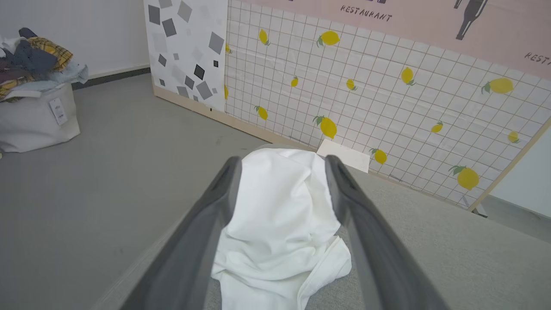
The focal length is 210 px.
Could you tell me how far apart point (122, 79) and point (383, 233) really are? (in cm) approx. 198.7 cm
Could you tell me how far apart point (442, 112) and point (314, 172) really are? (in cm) approx. 73.6 cm
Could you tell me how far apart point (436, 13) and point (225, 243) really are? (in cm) approx. 87.4 cm
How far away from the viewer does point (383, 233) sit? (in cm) approx. 6.6 cm
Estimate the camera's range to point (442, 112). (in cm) approx. 75.3 cm
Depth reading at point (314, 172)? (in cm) approx. 30.3 cm
